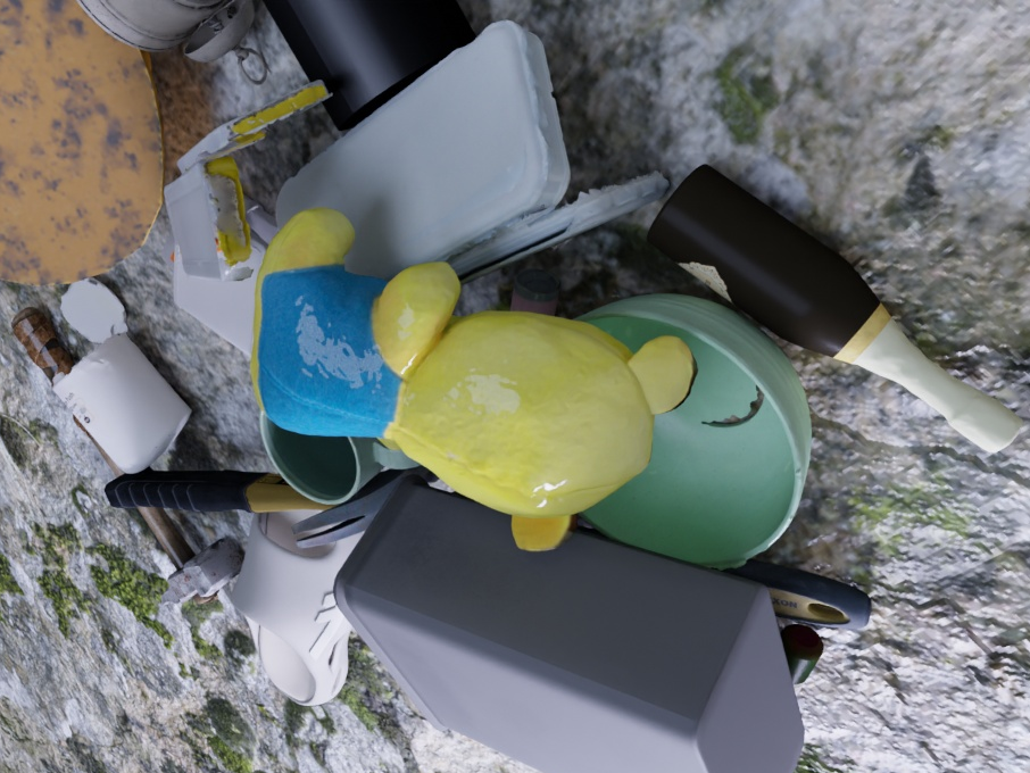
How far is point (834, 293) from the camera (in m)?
0.46
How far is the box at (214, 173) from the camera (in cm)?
59.1
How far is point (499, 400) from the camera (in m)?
0.47
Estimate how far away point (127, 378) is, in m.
0.83
